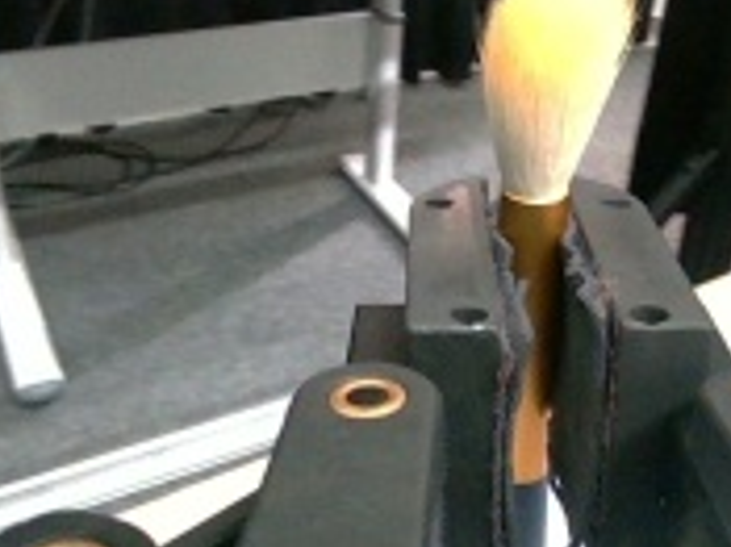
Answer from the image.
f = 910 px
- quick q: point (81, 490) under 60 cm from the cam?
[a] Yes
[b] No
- [b] No
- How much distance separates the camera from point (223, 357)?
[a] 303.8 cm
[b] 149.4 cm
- [b] 149.4 cm
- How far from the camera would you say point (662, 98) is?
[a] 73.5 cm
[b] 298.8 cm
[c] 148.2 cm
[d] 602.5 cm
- [c] 148.2 cm
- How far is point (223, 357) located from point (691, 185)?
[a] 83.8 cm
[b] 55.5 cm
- [a] 83.8 cm
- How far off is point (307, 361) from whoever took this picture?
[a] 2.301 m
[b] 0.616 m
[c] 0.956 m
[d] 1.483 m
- [d] 1.483 m
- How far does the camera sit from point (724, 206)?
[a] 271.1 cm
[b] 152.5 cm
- [b] 152.5 cm
